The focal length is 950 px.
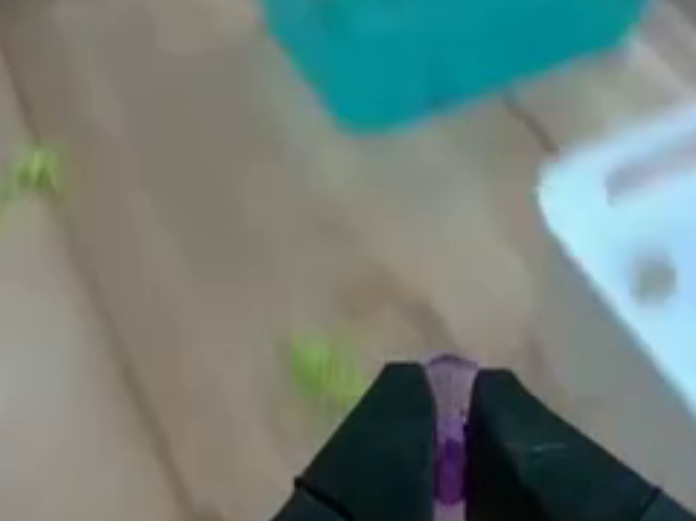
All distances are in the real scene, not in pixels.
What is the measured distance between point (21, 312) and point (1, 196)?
6.7 cm

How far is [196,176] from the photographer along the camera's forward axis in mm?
428

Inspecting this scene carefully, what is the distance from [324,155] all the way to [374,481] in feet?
1.20

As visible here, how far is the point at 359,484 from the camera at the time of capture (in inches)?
2.98

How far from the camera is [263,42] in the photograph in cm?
48.4

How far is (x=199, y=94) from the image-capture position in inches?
18.18

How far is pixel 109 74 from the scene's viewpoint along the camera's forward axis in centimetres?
47.2

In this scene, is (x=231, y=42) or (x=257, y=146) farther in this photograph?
(x=231, y=42)

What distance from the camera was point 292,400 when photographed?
0.35m

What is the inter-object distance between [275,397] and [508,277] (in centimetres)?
10.8

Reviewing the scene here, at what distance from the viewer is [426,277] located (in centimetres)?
38.9

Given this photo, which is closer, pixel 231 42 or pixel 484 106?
pixel 484 106

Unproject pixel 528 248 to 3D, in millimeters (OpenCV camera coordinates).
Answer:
(76, -5, 397)

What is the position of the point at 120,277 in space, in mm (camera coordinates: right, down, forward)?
(-93, 7, 393)

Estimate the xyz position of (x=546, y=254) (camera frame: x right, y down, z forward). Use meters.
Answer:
(0.066, -0.002, 0.314)

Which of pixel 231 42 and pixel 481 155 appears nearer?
pixel 481 155

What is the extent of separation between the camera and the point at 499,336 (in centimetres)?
37.0

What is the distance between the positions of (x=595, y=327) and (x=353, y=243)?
5.17 inches

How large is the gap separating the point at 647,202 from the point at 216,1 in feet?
0.87

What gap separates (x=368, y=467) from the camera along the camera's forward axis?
7.9 cm

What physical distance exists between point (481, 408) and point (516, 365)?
10.75 inches
